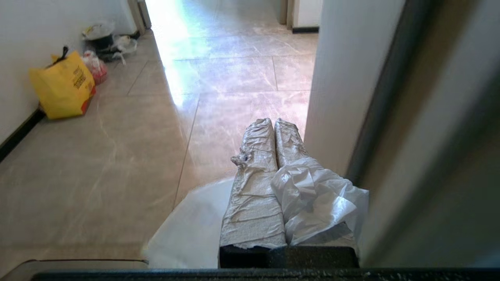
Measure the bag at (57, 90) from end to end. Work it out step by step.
True span ≈ 27.0 cm
Opposite edges: (40, 102), (89, 70)
Span in pixels = sqrt((89 - 40)^2 + (102 - 70)^2) = 59 px
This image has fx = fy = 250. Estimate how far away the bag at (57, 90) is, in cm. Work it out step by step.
Distance from the camera = focal length * true span / span in pixels = 250 * 27.0 / 59 = 114.4 cm
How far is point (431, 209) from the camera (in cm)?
17.2
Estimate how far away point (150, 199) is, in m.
0.88
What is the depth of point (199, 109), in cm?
125.8
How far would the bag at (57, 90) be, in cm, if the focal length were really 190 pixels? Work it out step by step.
Distance from the camera = focal length * true span / span in pixels = 190 * 27.0 / 59 = 86.9 cm
